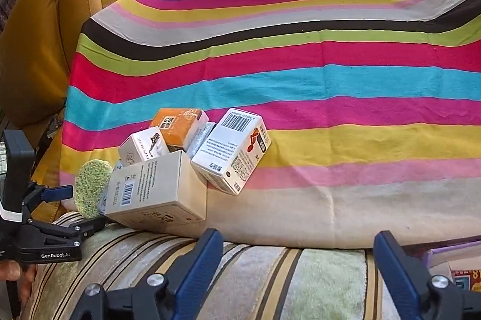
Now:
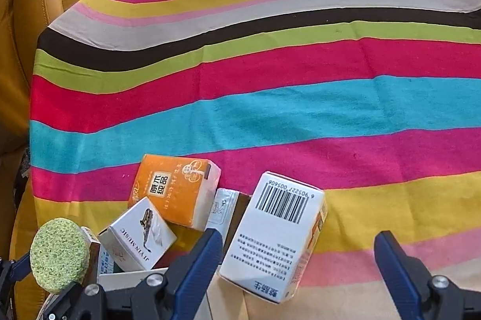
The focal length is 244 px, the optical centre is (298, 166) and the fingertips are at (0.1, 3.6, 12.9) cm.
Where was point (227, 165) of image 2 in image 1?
[213, 117]
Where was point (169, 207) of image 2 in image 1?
[171, 134]
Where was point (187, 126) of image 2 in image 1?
[191, 96]
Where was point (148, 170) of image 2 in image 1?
[161, 116]
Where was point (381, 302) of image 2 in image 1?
[299, 203]
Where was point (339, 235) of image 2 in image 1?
[276, 156]
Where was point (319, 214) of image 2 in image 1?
[258, 131]
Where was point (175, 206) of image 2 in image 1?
[174, 133]
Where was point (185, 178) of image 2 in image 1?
[184, 117]
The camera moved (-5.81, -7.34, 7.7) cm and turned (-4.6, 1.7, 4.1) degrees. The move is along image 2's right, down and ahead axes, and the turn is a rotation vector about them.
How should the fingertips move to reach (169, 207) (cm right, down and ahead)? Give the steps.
Match in image 1: (171, 134)
Lens distortion: too large to triangulate
Depth ≈ 15.5 cm
Right of the camera ≈ -9.3 cm
Down from the camera ≈ 2.9 cm
From the fingertips = (right, down, depth) - fingertips = (-9.3, 2.9, 15.5) - (0.1, 3.6, 12.9) = (-9.4, -0.7, 2.6) cm
Would closing now pinch that exact spot? no
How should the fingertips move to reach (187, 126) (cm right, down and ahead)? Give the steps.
Match in image 1: (191, 96)
Lens distortion: too large to triangulate
Depth ≈ 22.0 cm
Right of the camera ≈ -11.0 cm
Down from the camera ≈ -3.9 cm
From the fingertips = (right, down, depth) - fingertips = (-11.0, -3.9, 22.0) - (0.1, 3.6, 12.9) = (-11.1, -7.5, 9.1) cm
Would closing now pinch that exact spot? no
